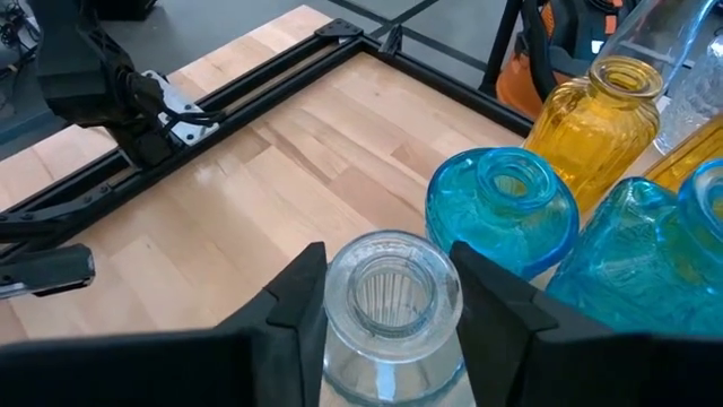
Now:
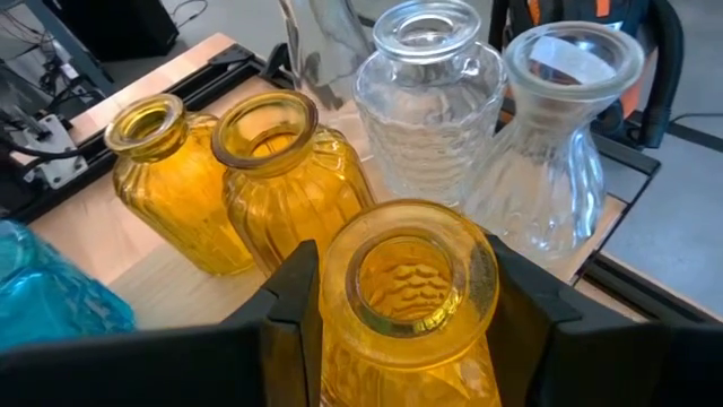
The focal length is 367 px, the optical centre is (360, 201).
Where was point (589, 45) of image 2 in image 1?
out of view
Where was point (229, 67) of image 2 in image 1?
[340, 41]
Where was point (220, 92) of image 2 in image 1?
[332, 65]
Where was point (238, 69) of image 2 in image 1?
[350, 44]
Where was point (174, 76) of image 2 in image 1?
[272, 44]
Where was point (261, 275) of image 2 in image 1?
hidden
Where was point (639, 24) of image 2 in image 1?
hidden
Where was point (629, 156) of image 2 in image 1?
out of view
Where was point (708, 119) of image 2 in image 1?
hidden
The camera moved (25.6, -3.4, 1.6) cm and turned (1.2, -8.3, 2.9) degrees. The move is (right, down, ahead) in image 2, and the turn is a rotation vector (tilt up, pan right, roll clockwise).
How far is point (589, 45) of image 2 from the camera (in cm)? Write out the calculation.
Match in image 1: out of view, so can't triangulate
Estimated depth ≈ 11.2 cm
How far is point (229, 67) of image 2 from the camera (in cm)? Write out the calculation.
Match in image 1: (340, 41)
Lens distortion: small
With the camera's turn undone = (340, 41) rotated by (-1.2, 8.3, -2.9) degrees = (385, 50)
Disparity in x = 385 - 229 = 156 px
Pixels from centre = 385 - 360 = 25 px
Depth = (focal length * move right - pixels from centre * move ahead) / disparity = (367 * 25.6 - 25 * 1.6) / 156 = (9395.2 - 40) / 156 = 9355.2 / 156 = 60.0 cm
